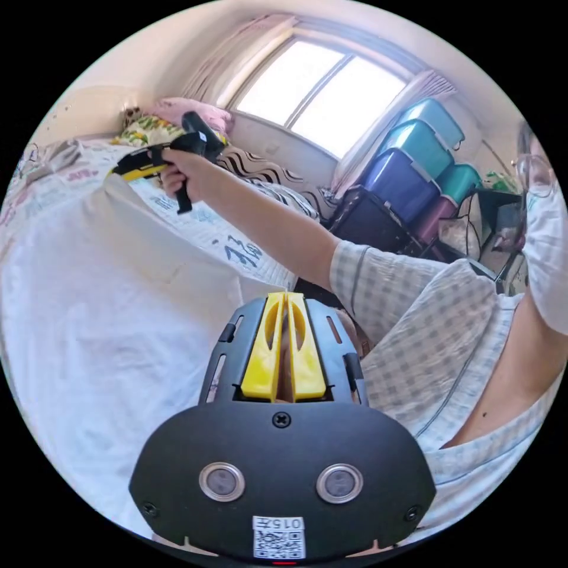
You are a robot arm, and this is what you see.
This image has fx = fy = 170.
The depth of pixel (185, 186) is 0.21 m.
